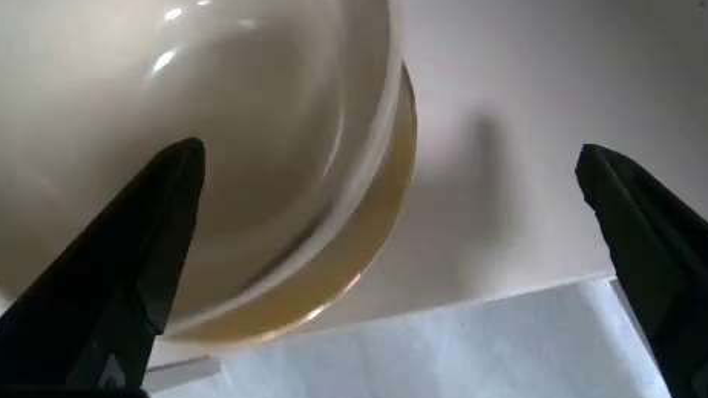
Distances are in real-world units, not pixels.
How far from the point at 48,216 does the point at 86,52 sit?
0.214 ft

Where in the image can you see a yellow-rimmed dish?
(368, 224)

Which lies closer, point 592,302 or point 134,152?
point 134,152

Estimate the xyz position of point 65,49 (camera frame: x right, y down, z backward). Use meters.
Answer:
(-0.112, -0.058, -0.191)

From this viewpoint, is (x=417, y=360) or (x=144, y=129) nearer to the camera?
(x=144, y=129)

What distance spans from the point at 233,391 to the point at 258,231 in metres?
0.451

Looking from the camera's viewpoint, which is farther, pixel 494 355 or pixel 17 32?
pixel 494 355

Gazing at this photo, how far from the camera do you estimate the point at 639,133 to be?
0.183 m

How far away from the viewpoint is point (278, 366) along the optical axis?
1.859ft

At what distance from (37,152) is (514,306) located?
44.5 centimetres

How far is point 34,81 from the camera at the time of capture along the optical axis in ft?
0.621

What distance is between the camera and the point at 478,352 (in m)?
0.513

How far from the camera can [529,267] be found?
18.6 centimetres

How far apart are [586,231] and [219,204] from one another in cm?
13.9

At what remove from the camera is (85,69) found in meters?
0.197

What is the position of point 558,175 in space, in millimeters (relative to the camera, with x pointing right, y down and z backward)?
(77, -9, -187)

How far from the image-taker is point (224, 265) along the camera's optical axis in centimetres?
18.2

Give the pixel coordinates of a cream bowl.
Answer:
(178, 94)

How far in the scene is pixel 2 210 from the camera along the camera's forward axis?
0.179 metres
